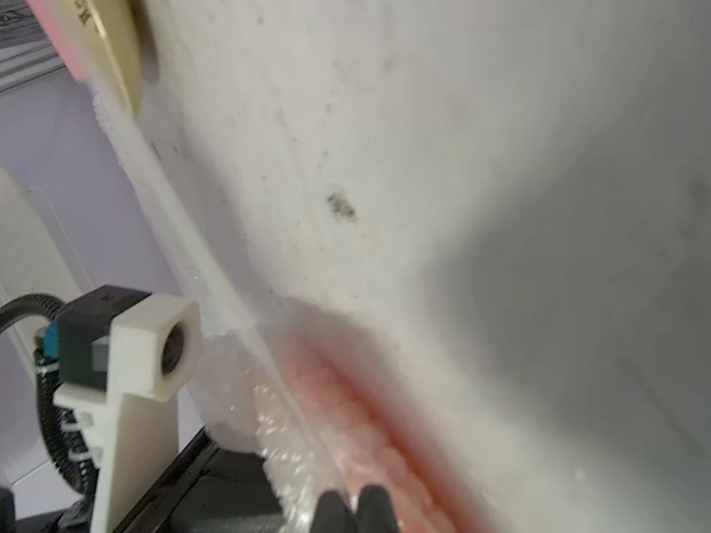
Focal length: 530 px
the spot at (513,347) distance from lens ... 90 millimetres.
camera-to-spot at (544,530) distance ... 117 millimetres.
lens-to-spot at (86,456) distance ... 237 millimetres.
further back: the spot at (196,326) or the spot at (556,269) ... The spot at (196,326).
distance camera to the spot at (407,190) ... 93 millimetres.
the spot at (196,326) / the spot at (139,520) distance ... 70 millimetres.
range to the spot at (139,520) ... 212 millimetres.
